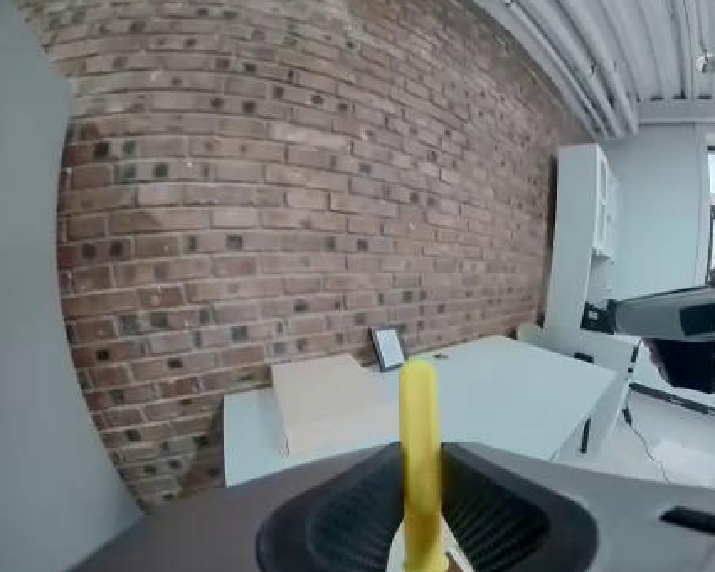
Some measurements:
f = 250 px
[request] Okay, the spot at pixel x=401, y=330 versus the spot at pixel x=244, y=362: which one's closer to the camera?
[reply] the spot at pixel x=244, y=362
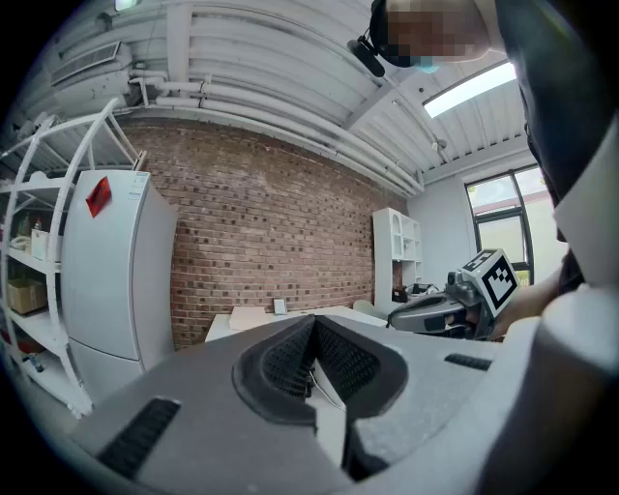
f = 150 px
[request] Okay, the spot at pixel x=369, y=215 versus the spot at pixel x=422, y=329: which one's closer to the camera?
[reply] the spot at pixel x=422, y=329
